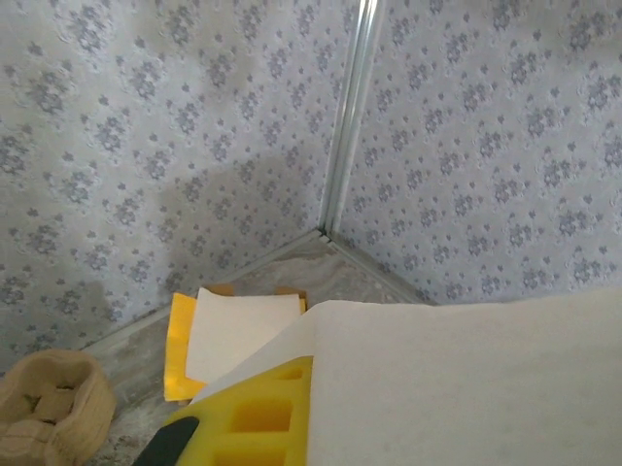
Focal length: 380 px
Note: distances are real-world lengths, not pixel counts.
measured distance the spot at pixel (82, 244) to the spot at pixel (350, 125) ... 570 millimetres
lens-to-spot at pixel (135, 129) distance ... 536 millimetres
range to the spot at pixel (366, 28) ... 725 millimetres
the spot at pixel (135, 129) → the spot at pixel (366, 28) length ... 469 millimetres
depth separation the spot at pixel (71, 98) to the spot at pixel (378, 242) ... 486 millimetres
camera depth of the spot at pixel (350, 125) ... 845 millimetres
